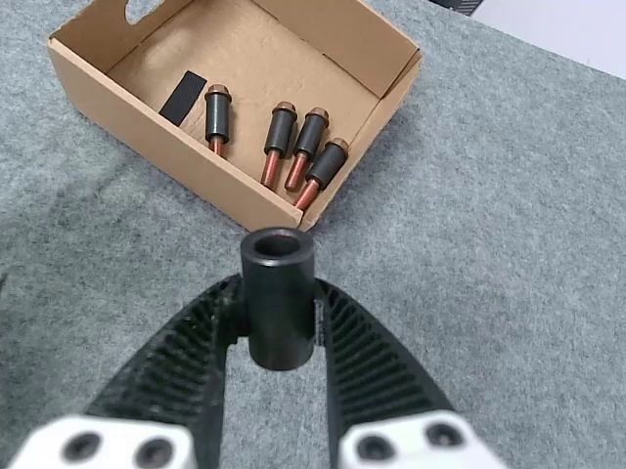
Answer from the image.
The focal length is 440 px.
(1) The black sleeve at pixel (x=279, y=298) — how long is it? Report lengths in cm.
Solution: My estimate is 4.3 centimetres.
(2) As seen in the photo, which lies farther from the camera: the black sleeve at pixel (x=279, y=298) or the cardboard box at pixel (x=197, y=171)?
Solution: It's the cardboard box.
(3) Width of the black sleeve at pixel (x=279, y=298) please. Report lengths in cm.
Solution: 2.0 centimetres or so.
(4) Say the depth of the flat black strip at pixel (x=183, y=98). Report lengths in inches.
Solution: Somewhere near 13.5 inches.
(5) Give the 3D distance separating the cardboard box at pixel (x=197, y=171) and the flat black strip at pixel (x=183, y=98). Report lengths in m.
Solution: They're about 0.088 metres apart.
